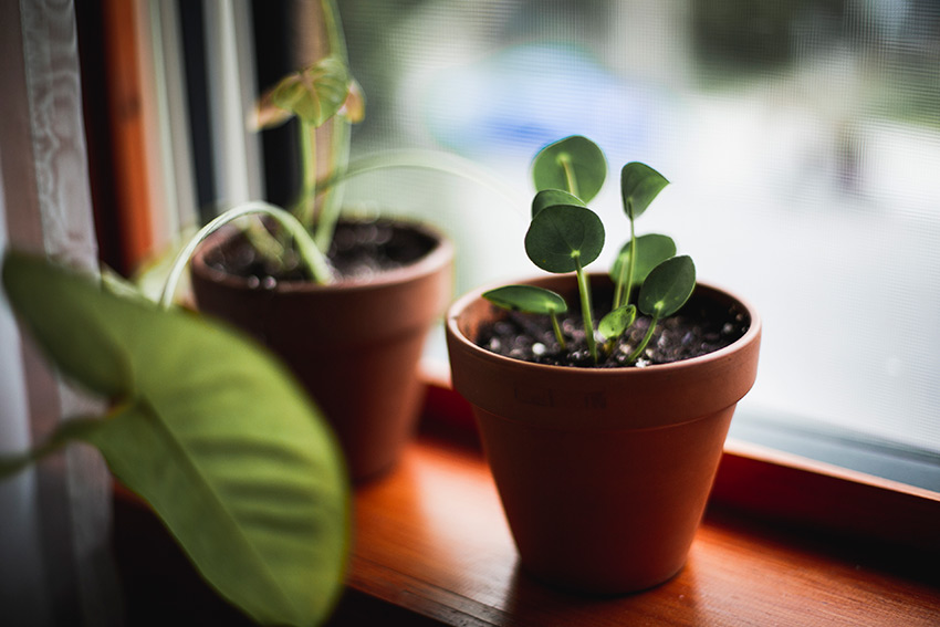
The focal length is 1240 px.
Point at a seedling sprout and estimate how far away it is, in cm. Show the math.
Location: (583, 246)
Opposite edges: (552, 144), (643, 352)
Size in the image = sqrt((643 - 552)**2 + (352 - 144)**2) = 227 px
Actual size ~ 7.5 cm
Distance = focal length * actual size / size in the image = 1240 * 7.5 / 227 = 41.0 cm
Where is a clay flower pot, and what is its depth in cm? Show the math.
Location: (602, 448)
Opposite edges: (451, 366), (703, 505)
Size in the image = sqrt((703 - 451)**2 + (505 - 366)**2) = 288 px
Actual size ~ 9.7 cm
Distance = focal length * actual size / size in the image = 1240 * 9.7 / 288 = 41.8 cm
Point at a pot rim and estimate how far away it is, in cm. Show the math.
Location: (601, 372)
Opposite edges: (446, 327), (755, 341)
Size in the image = sqrt((755 - 446)**2 + (341 - 327)**2) = 309 px
Actual size ~ 10.5 cm
Distance = focal length * actual size / size in the image = 1240 * 10.5 / 309 = 42.1 cm
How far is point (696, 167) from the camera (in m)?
0.509
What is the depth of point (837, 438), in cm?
50.0
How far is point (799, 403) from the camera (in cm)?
51.0
